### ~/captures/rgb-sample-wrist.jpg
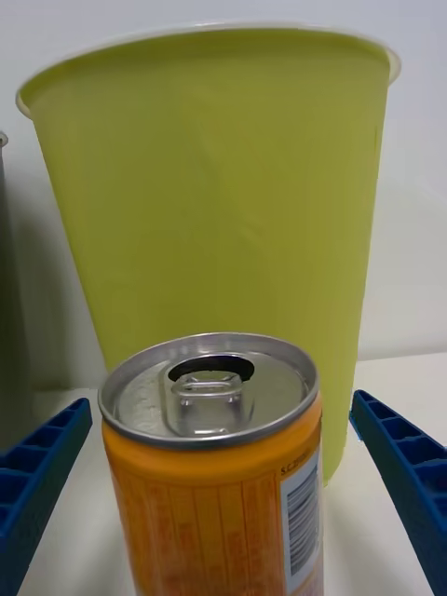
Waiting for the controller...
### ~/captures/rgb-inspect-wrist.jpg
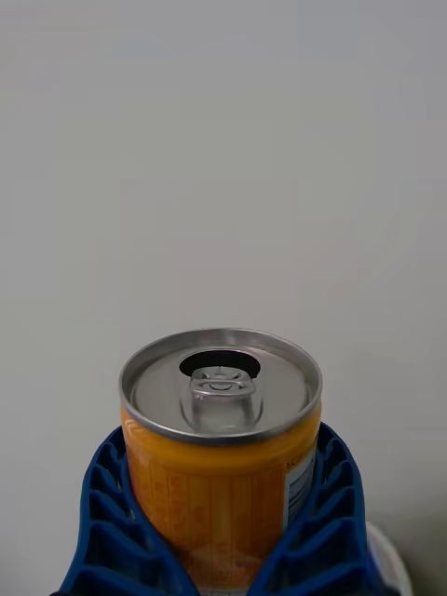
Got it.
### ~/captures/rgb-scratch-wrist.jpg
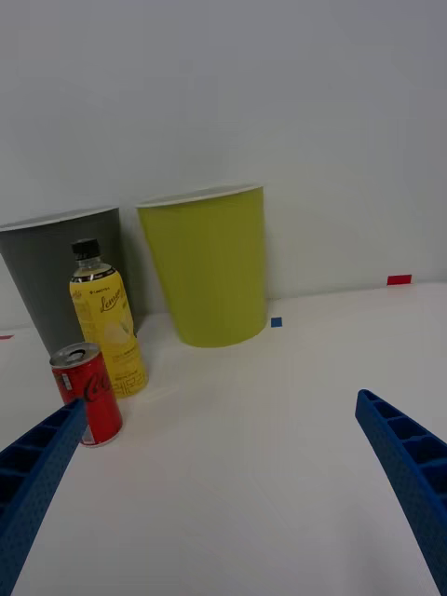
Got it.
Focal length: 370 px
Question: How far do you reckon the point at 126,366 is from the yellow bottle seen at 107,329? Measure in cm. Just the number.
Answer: 5.7

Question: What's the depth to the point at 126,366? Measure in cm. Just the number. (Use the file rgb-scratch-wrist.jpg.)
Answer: 46.8

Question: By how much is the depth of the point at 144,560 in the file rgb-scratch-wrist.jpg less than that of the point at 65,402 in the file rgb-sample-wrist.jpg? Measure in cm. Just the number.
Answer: 8.2

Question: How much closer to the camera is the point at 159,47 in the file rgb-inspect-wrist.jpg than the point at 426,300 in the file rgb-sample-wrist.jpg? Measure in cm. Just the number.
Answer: 10.4

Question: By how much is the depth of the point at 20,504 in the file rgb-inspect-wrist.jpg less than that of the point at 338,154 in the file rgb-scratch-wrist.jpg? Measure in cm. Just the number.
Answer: 21.5

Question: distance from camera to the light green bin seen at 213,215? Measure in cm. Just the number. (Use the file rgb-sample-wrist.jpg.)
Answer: 14.7

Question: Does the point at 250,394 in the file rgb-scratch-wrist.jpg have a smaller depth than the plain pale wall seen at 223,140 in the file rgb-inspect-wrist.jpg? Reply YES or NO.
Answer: NO

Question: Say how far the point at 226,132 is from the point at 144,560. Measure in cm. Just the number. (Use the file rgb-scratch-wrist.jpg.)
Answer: 59.0

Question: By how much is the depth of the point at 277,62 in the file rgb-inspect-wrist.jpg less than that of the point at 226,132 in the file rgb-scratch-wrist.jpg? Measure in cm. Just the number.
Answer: 37.5

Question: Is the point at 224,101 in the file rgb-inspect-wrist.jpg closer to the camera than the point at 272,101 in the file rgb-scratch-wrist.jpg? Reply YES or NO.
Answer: YES

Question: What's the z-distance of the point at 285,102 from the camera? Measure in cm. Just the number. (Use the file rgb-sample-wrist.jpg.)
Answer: 13.5

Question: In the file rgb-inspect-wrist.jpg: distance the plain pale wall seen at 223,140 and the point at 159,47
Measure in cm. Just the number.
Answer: 8.4

